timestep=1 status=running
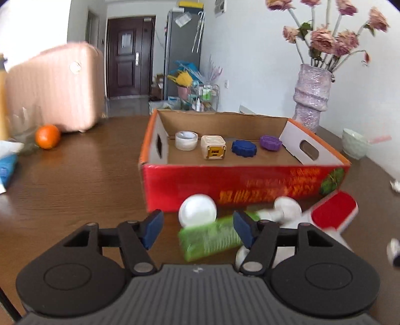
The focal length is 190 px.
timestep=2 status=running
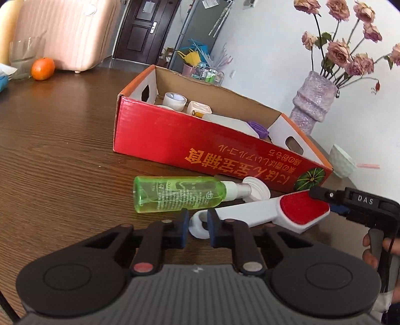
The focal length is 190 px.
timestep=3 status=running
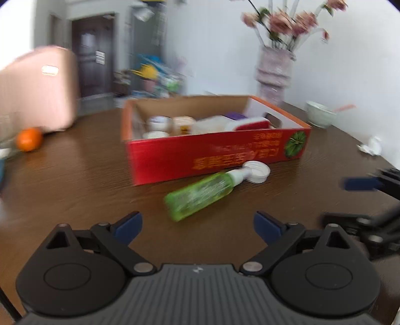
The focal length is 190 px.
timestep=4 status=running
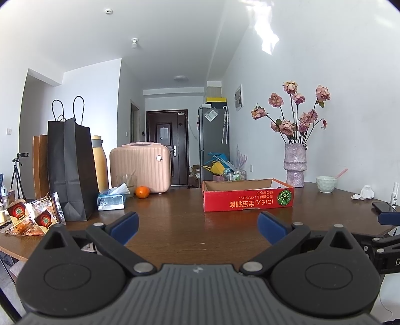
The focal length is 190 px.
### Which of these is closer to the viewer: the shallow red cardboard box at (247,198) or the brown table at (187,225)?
brown table

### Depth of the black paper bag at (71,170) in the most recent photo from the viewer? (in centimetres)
47.4

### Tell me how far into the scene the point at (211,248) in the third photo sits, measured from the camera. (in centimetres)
18.0

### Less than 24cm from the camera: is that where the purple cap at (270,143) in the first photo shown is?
no

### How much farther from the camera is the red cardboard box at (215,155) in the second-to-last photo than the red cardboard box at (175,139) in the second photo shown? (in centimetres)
7.0

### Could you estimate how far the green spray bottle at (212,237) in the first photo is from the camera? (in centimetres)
16.9

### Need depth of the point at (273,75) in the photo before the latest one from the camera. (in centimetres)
57.0

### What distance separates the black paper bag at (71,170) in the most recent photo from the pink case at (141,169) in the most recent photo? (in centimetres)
40.3

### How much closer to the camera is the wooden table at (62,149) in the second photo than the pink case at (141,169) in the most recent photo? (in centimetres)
68.7

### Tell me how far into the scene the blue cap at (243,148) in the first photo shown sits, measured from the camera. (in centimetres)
36.4

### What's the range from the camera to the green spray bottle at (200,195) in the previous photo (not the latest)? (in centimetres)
21.2

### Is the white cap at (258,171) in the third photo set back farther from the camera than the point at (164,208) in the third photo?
yes

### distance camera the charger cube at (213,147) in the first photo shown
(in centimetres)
33.3

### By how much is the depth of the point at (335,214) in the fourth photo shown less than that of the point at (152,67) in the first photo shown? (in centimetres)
348.7

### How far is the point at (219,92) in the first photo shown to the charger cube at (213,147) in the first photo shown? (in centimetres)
183.2

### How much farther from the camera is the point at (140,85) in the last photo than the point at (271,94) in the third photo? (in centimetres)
363.1

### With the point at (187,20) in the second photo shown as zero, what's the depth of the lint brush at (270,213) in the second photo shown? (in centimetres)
-198.1

